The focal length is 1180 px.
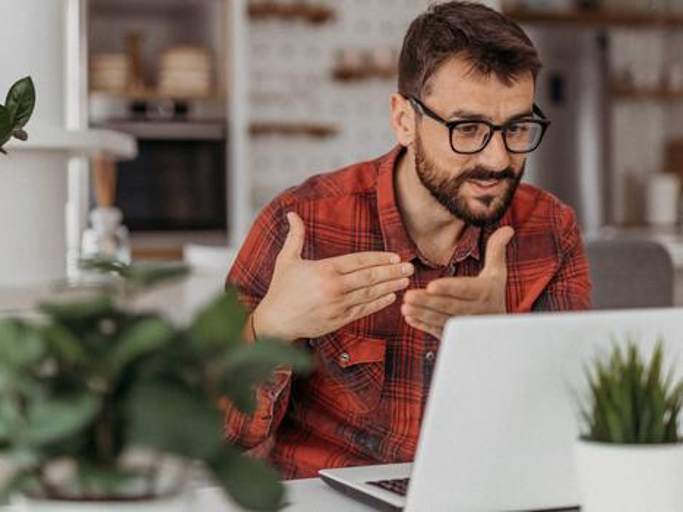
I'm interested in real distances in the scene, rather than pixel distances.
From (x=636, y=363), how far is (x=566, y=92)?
6.02m

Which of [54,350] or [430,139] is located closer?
[54,350]

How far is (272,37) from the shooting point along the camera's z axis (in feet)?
19.7

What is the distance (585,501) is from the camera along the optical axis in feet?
3.09

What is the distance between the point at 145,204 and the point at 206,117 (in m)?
0.54

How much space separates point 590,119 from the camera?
22.1 feet

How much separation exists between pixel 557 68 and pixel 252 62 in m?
1.86

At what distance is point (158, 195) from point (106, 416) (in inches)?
205

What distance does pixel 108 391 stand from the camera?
2.01ft

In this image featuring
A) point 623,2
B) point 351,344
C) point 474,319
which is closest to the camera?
point 474,319

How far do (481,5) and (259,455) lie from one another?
785mm

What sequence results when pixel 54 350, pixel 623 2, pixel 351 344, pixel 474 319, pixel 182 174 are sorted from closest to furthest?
pixel 54 350, pixel 474 319, pixel 351 344, pixel 182 174, pixel 623 2

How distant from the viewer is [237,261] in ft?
5.88

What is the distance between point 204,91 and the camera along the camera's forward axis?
19.1 ft

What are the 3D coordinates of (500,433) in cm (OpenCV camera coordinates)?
(14, 15, 101)

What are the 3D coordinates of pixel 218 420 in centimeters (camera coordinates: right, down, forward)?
(-6, 8, 60)

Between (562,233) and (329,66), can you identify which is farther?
(329,66)

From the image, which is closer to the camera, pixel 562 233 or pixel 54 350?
pixel 54 350

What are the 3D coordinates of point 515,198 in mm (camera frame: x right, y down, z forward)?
(280, -93, 1908)

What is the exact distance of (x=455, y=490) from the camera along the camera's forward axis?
40.8 inches

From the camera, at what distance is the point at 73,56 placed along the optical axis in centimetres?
562

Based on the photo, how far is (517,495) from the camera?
3.54ft

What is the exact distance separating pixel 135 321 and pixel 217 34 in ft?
17.8
